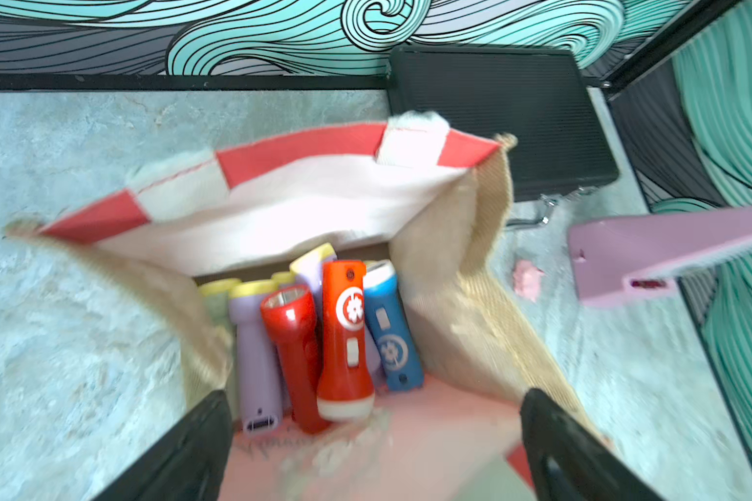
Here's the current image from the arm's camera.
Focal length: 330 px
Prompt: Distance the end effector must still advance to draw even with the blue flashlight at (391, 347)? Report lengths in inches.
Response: approx. 6.5 inches

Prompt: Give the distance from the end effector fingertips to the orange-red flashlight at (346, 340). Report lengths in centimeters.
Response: approx. 18.4 centimeters

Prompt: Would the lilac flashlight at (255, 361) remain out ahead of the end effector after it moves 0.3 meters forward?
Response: no

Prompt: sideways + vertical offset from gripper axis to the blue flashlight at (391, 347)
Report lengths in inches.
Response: 0.6 inches right; 6.4 inches down

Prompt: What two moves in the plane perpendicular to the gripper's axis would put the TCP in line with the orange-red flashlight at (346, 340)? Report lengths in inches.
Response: 0.9 inches left; 4.8 inches down

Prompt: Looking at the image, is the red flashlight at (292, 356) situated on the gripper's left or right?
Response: left

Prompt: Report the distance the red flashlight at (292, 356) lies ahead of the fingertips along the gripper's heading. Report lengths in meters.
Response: approx. 0.139 meters

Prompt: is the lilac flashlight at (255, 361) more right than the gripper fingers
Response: no

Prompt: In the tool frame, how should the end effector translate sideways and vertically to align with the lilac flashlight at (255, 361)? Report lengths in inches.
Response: 4.2 inches left; 6.1 inches down

